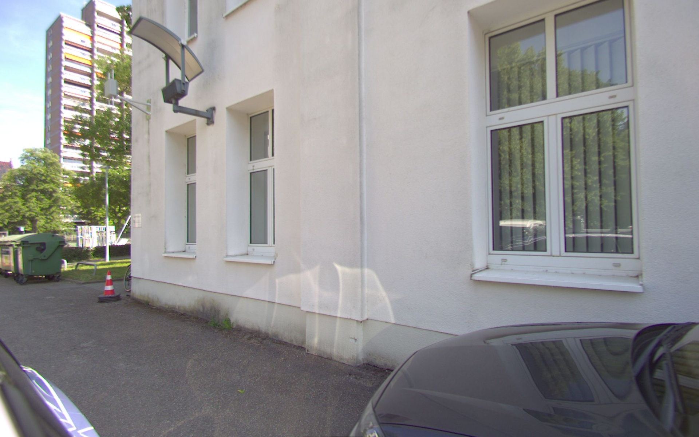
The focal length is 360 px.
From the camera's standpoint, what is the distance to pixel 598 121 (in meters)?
3.31

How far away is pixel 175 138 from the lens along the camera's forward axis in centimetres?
699

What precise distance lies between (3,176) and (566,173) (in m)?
62.8

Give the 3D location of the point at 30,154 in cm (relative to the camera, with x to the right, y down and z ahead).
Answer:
(-4020, -774, 4650)

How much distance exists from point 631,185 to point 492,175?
3.83 feet

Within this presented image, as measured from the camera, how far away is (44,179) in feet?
155

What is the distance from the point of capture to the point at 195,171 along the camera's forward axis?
7.33 metres

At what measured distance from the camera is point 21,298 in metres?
8.30

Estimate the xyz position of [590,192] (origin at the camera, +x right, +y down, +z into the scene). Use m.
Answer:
(2.23, -0.22, 3.30)

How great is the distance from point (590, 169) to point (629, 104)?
26.2 inches

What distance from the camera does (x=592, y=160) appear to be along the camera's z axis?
10.9 feet

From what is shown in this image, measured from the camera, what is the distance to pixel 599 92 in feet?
9.46

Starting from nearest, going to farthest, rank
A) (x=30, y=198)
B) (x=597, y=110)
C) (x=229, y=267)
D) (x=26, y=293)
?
(x=597, y=110), (x=229, y=267), (x=26, y=293), (x=30, y=198)

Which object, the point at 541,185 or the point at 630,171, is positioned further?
the point at 541,185

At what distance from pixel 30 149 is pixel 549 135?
6331 cm

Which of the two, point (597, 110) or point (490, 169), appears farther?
point (490, 169)

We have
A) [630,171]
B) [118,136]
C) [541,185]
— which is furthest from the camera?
[118,136]

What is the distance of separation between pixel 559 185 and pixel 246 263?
4.25 m

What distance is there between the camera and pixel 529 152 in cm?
369

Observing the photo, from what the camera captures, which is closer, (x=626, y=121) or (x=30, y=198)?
(x=626, y=121)

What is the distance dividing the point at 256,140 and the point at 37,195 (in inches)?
2191

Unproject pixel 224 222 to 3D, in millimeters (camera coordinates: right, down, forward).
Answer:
(-1802, 72, 5469)

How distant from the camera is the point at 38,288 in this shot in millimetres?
9743
